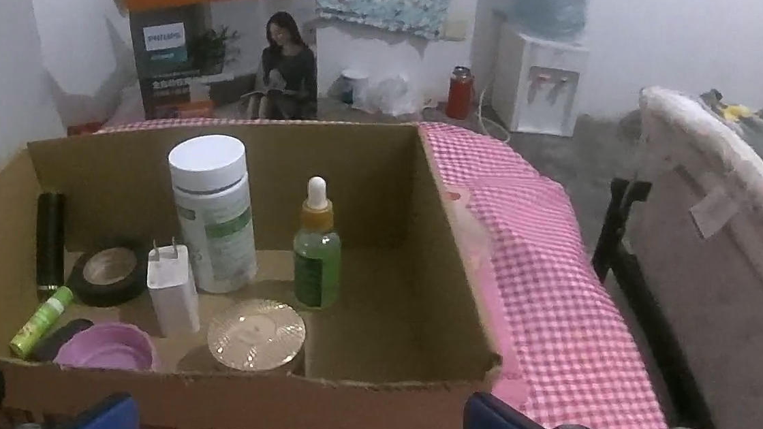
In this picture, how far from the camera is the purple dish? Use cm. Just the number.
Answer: 31.4
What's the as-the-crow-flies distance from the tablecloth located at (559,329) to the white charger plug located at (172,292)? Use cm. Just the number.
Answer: 26.6
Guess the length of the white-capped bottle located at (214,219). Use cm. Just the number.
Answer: 11.1
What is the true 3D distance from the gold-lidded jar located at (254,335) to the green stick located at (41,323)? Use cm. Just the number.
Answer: 16.8
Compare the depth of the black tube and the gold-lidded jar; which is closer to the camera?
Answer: gold-lidded jar
